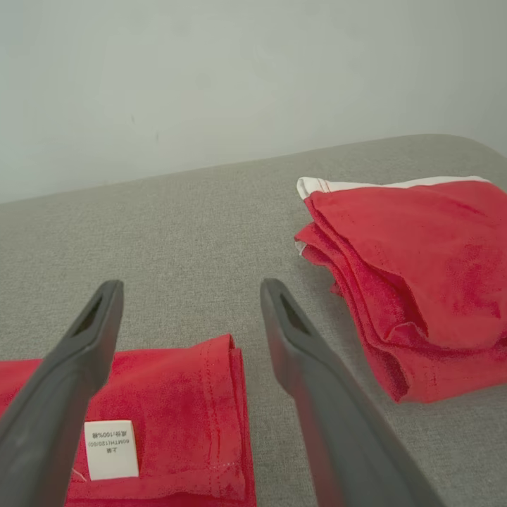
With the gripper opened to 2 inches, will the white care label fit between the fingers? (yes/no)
Yes.
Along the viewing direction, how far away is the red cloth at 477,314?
Somewhere near 7.0 inches.
